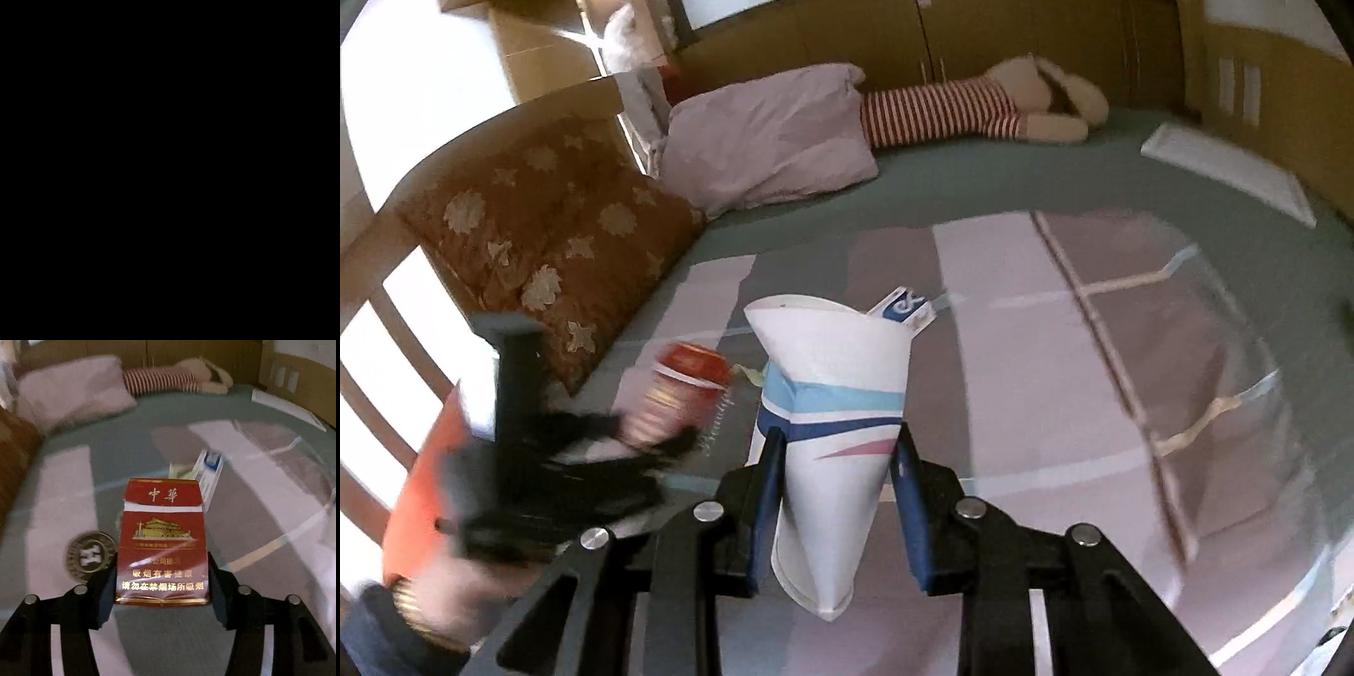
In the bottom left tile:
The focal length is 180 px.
the red cigarette pack located at (x=162, y=540) vs the blue-and-white box located at (x=210, y=476), which is further away
(a) the red cigarette pack (b) the blue-and-white box
=> (b)
Before I do anything, I need to know how wide the red cigarette pack located at (x=162, y=540) is.
(a) 1.4 in (b) 2.2 in (c) 5.5 in (d) 3.5 in
=> (b)
How far does the camera sit from the bedspread located at (x=59, y=499)?
(a) 11.7 in (b) 7.3 in
=> (a)
